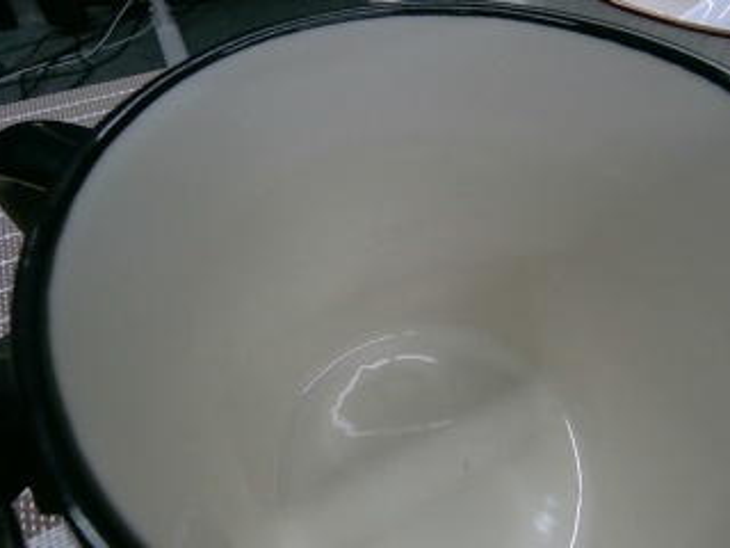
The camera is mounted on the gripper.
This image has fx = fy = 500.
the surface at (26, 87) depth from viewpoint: 1.33 meters
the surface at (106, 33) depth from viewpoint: 1.51 meters
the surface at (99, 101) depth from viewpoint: 0.24 meters
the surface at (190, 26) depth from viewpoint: 1.61 meters
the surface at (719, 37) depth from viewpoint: 0.12 meters
